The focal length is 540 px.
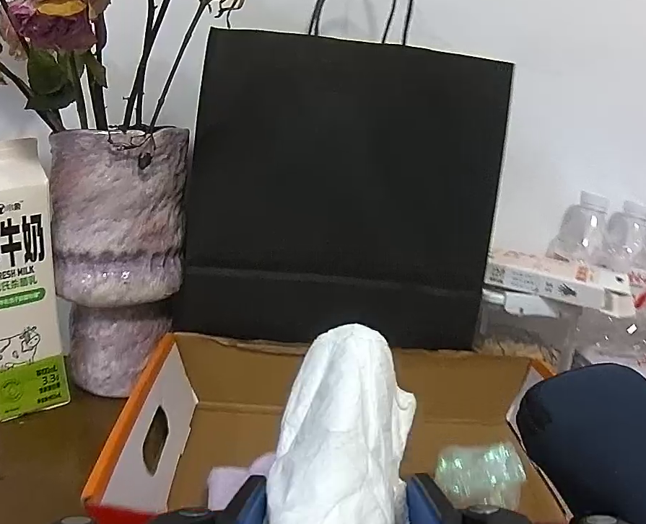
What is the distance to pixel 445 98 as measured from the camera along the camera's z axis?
0.414m

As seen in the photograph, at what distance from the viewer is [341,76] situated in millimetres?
414

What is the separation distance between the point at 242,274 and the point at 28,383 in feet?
0.689

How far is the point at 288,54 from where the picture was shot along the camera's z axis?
410mm

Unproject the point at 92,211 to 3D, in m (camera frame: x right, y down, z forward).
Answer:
(-0.183, -0.045, 0.402)

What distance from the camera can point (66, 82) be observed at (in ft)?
1.284

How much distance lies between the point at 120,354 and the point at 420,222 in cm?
28.2

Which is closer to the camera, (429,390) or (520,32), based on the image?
(429,390)

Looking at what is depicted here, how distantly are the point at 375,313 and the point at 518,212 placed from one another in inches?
8.78

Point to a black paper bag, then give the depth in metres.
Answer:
[351, 192], 0.432 metres

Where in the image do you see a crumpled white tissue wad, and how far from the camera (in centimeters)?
(343,437), 13.8 centimeters

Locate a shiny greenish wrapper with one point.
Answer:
(477, 470)

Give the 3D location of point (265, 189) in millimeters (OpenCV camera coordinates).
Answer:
(-46, -59, 429)

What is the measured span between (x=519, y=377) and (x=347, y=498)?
0.382m

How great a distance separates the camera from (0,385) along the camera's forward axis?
38.7 centimetres

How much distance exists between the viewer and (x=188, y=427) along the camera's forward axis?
407 mm

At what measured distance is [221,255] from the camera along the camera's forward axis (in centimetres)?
43.7

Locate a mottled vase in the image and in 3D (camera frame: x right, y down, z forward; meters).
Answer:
[120, 257], at (-0.163, -0.008, 0.415)

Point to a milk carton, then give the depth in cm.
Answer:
(11, 279), 38.1 cm

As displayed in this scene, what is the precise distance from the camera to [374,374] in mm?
158

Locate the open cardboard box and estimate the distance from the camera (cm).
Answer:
(228, 391), 45.0 cm

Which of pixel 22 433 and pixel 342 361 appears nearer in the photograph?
pixel 342 361
